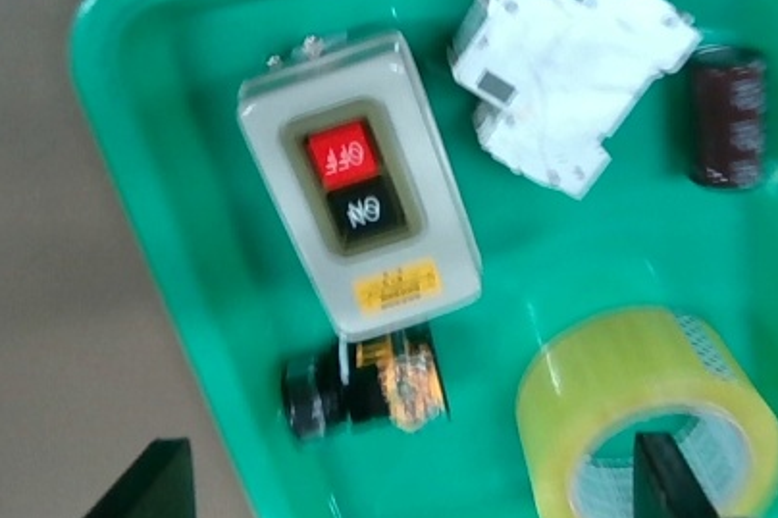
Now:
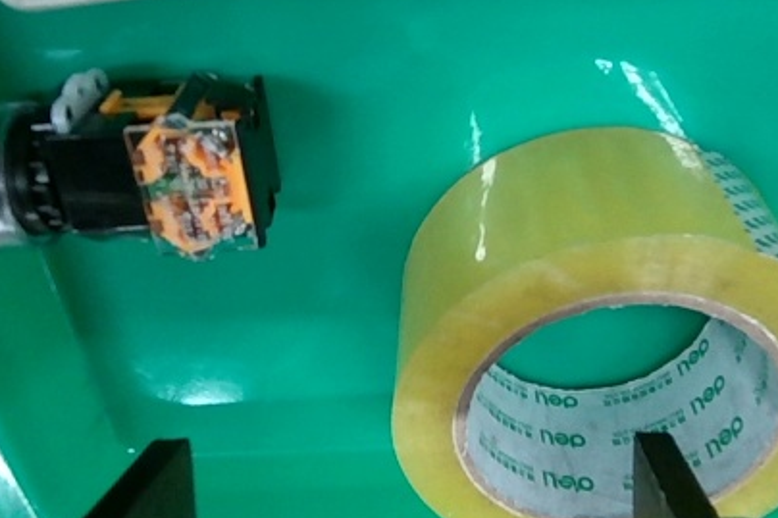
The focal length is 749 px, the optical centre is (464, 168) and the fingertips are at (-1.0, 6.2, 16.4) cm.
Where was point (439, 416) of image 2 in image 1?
[561, 497]
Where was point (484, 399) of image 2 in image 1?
[578, 481]
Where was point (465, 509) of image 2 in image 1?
out of view
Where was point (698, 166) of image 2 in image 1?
[670, 326]
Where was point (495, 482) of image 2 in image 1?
out of view
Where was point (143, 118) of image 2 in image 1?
[379, 358]
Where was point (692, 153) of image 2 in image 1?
[667, 315]
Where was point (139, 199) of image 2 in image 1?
[386, 404]
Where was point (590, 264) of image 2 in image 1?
[624, 394]
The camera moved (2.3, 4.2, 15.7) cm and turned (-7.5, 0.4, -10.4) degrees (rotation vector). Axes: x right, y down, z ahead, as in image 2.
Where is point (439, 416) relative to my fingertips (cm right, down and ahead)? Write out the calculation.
Same point in image 1: (561, 497)
Lens distortion: small
Corrected for the turn = (561, 497) rotated by (7.5, -0.4, 10.4) degrees = (502, 397)
Shift in x = 502 - 439 = 63 px
Pixels from centre = 502 - 464 = 38 px
Depth = (focal length · move right - pixels from centre · move ahead) / shift = (749 · 2.3 - 38 · 15.7) / 63 = (1722.7 - 596.6) / 63 = 1126.1 / 63 = 17.9 cm
Right of the camera = (x - centre x) · depth / focal length = (439 - 464) · 17.9 / 749 = -0.6 cm
Down from the camera = (y - centre y) · depth / focal length = (416 - 168) · 17.9 / 749 = 5.9 cm
Offset = (right, down, depth) - fingertips = (-0.6, 5.9, 17.9) - (-1.0, 6.2, 16.4) = (0.4, -0.3, 1.5) cm
Between the fingers? maybe
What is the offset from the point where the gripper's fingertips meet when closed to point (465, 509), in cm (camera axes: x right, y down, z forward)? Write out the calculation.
Same point in image 1: out of view, so can't triangulate
Depth by eye ≈ 19.2 cm
Right of the camera = (x - centre x) · depth / focal length = (465 - 464) · 19.2 / 749 = 0.0 cm
Down from the camera = (y - centre y) · depth / focal length = (509 - 168) · 19.2 / 749 = 8.7 cm
Offset = (right, down, depth) - fingertips = (0.0, 8.7, 19.2) - (-1.0, 6.2, 16.4) = (1.0, 2.5, 2.8) cm
Between the fingers? no
